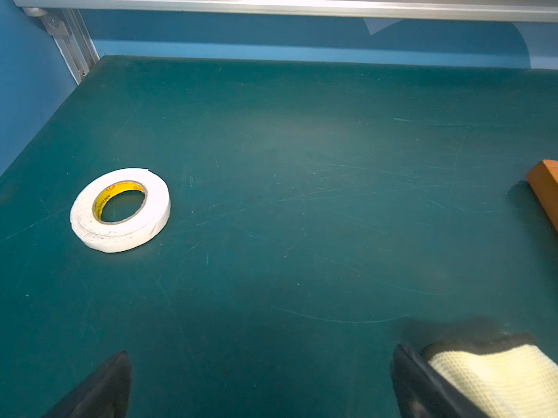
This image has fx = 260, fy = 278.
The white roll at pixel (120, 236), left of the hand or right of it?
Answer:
Left
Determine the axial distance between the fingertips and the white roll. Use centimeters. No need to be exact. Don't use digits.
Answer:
Ten centimetres
